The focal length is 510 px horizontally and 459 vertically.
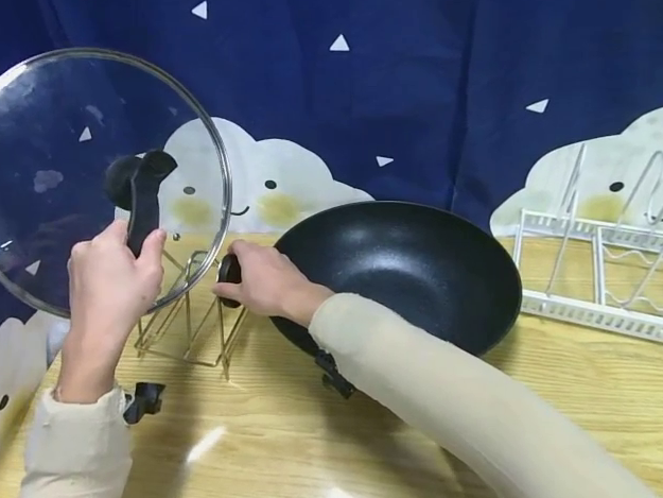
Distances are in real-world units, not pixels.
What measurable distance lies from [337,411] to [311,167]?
366 mm

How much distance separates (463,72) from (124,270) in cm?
46.8

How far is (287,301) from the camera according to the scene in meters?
0.472

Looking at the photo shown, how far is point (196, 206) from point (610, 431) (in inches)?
23.90

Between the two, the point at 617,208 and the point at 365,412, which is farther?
the point at 617,208

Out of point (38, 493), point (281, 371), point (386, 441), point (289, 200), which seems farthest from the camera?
point (289, 200)

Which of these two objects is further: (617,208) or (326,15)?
(617,208)

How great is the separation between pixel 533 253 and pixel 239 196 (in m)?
0.443

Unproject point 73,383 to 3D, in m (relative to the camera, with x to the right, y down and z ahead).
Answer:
(-0.187, 0.108, 0.363)

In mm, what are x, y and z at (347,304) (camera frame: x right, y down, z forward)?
(13, 52, 445)

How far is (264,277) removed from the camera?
51.0 centimetres

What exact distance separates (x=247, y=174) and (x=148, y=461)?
1.437 ft

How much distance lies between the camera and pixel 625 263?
29.07 inches

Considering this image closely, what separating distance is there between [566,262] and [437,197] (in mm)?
202

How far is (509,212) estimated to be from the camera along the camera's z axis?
0.776 metres

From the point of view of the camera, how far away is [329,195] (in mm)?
779

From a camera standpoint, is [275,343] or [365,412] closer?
[365,412]

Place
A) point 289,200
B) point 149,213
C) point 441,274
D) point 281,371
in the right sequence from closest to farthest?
point 149,213 < point 281,371 < point 441,274 < point 289,200

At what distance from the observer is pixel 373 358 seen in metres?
0.420

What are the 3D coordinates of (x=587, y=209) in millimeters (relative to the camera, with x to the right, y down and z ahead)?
(360, -63, 759)

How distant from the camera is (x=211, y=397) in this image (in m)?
0.605

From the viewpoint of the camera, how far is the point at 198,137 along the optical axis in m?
0.745

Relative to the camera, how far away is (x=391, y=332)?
424 mm
